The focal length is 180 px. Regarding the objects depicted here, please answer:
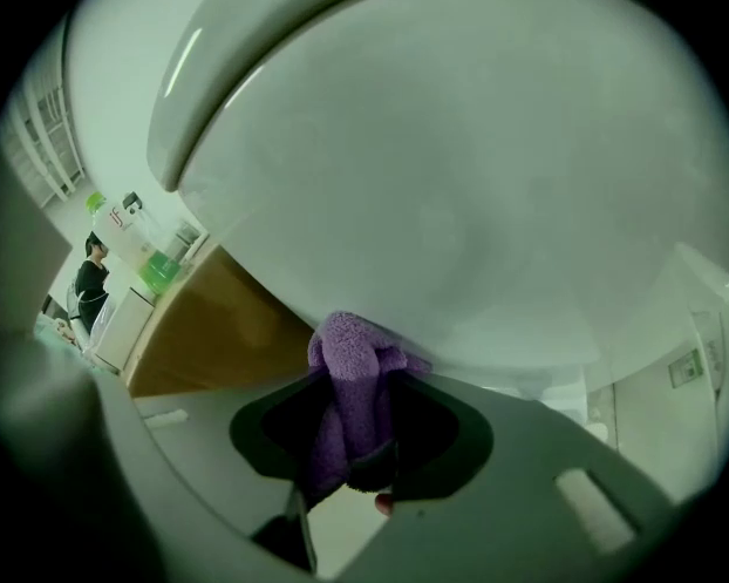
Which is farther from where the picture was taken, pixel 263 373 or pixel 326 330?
pixel 263 373

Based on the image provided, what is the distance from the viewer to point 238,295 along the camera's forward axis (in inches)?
5.21

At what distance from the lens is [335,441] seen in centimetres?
7.7

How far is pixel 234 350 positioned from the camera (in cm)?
13.1

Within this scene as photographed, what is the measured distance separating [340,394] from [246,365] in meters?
0.113

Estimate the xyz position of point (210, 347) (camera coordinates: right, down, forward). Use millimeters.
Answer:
(-122, 46, 112)

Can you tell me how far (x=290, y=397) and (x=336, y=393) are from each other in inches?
1.23

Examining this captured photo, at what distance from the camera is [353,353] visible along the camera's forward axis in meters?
0.089

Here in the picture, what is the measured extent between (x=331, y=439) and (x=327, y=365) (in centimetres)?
4.0

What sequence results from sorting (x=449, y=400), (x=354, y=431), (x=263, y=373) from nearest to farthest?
(x=449, y=400), (x=354, y=431), (x=263, y=373)

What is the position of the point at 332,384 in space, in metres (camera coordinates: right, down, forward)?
(-0.017, 0.050, 0.089)

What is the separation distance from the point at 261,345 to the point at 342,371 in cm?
11.2

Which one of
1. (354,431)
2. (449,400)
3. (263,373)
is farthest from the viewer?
(263,373)

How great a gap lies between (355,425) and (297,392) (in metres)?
0.038

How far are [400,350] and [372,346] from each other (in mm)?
19

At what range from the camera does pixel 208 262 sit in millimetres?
108

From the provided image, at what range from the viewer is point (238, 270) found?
129 millimetres

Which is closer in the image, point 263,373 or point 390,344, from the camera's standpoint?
point 390,344

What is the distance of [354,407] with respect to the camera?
0.272ft

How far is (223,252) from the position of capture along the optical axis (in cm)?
11.7

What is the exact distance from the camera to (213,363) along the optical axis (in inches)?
4.50

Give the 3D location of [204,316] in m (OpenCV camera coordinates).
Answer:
(-0.122, 0.020, 0.108)

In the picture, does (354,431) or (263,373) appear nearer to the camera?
(354,431)
